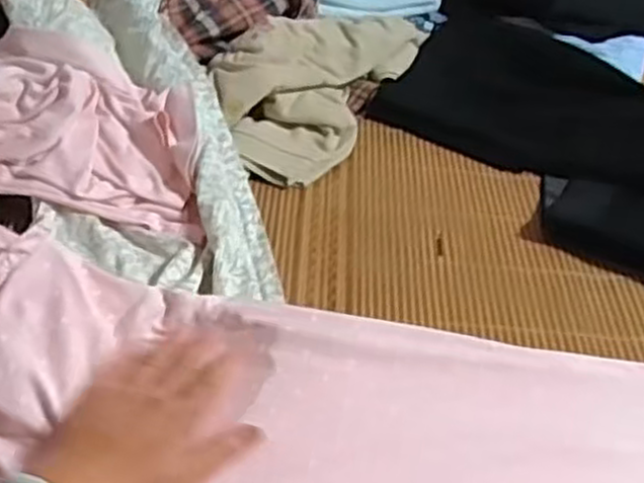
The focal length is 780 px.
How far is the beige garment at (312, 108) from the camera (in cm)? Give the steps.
Edges: (208, 64), (413, 62)
Real size ≈ 22.0 cm
Size in the image = √((413 − 208)² + (64 − 62)²) = 205 px
Distance from the camera = focal length × real size / size in the image = 780 × 22.0 / 205 = 83.7 cm
